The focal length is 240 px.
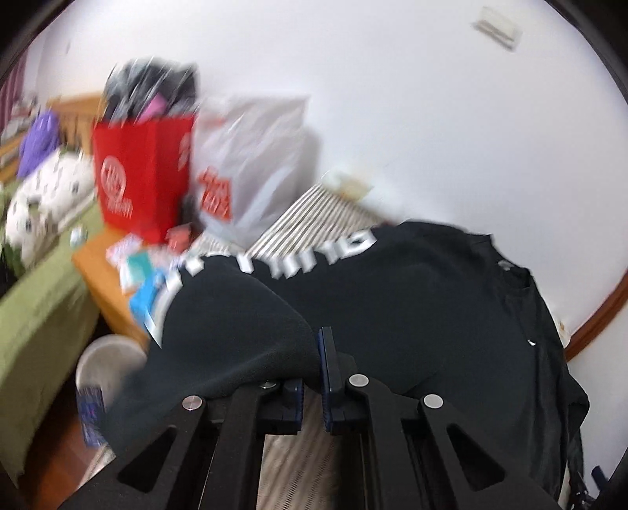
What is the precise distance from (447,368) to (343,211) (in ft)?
1.001

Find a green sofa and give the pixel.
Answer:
(35, 309)

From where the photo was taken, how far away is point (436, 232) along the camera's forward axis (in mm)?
382

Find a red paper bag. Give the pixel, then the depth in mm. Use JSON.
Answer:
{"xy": [146, 172], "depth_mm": 339}

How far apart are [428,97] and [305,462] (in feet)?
1.758

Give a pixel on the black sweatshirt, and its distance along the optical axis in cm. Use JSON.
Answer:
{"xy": [413, 298], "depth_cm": 27.2}

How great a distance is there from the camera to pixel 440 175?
39.4cm

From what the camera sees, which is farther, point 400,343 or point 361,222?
point 361,222

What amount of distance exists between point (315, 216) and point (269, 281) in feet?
0.578

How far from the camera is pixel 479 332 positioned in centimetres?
28.8

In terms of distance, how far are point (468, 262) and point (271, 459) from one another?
43.6cm

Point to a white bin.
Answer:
(106, 360)

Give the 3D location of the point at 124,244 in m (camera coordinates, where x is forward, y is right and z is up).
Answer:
(0.408, -0.406, 0.060)

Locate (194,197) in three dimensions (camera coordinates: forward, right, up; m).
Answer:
(0.435, -0.237, 0.152)

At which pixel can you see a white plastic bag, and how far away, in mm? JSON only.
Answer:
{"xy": [251, 164], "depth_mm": 392}

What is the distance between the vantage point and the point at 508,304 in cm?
37.4

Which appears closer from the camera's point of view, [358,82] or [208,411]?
[208,411]

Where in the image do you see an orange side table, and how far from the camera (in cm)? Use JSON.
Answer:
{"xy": [106, 282], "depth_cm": 33.7}

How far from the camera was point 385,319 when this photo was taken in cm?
24.1

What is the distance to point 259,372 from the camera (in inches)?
3.22

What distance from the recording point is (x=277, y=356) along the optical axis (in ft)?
0.290

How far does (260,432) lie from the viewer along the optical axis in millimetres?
68

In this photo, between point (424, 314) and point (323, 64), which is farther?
point (323, 64)
